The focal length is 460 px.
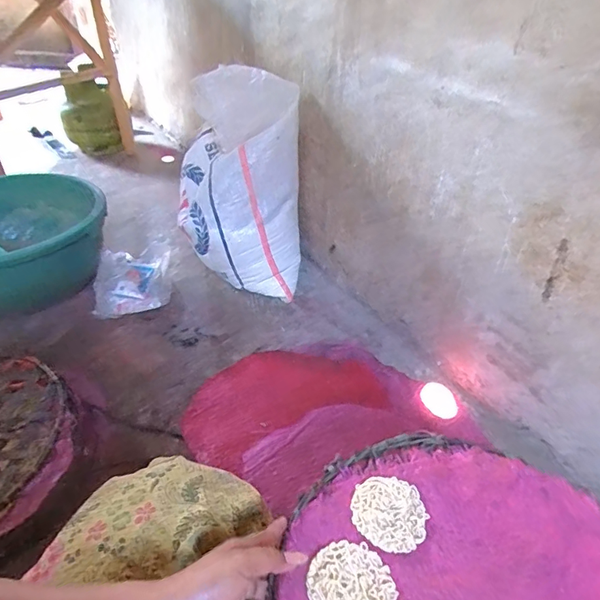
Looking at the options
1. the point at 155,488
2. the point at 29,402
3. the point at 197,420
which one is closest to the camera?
the point at 155,488

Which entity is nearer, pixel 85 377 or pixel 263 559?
pixel 263 559

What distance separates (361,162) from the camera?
36.85 inches

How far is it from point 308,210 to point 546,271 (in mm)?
652

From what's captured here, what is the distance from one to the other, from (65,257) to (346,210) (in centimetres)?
61.4

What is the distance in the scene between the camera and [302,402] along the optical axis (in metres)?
0.839

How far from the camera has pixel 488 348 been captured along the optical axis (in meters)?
0.796

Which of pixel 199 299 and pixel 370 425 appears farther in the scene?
pixel 199 299

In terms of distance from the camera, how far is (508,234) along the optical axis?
682mm

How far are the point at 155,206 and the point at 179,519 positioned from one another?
1.123 metres

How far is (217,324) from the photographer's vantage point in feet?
3.322

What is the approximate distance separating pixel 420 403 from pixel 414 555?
433 millimetres

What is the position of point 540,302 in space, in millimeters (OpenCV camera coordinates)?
(357, 4, 676)

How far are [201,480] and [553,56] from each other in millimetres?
650

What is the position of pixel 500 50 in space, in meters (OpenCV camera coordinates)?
(0.268, -0.334, 0.610)

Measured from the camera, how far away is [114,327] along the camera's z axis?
1.007m

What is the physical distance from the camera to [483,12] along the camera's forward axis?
612mm

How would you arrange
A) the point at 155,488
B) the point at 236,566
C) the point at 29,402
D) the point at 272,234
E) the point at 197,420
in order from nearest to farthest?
1. the point at 236,566
2. the point at 155,488
3. the point at 29,402
4. the point at 197,420
5. the point at 272,234

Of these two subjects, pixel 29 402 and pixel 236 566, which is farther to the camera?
pixel 29 402

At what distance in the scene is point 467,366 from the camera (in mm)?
842

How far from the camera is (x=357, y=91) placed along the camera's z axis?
87.0cm

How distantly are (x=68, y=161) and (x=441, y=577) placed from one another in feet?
6.259

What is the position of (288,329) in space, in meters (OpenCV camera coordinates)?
(-0.026, 0.066, 1.018)
